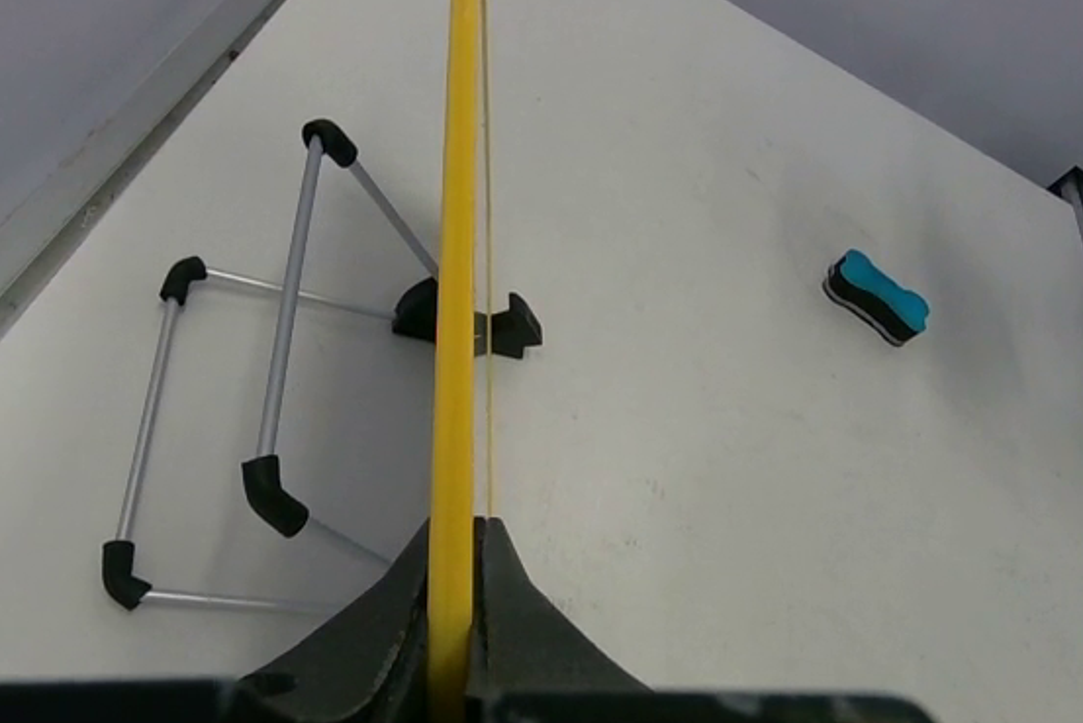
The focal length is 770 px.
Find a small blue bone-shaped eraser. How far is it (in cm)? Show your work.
Location: (856, 283)
Edge pixels: (833, 266), (921, 331)
Apparent size = √((921 − 833)² + (331 − 266)²) = 109 px
Physical size ≈ 7.5 cm
Depth = focal length × physical size / apparent size = 770 × 7.5 / 109 = 53.0 cm
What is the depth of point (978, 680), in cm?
41.9
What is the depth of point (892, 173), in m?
0.649
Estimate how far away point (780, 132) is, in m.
0.612
